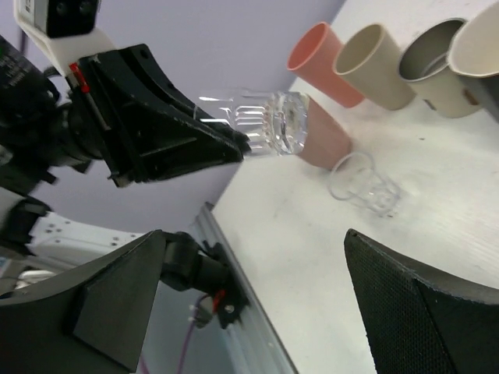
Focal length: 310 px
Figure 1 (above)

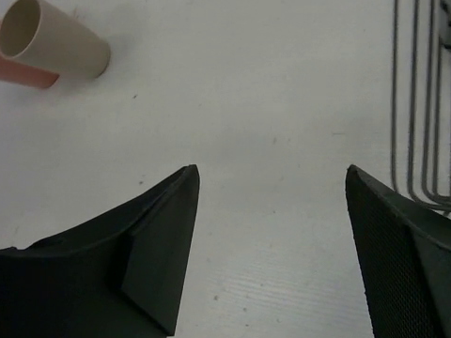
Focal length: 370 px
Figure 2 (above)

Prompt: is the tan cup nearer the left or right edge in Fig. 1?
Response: Right.

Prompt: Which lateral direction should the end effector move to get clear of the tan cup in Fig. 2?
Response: Right.

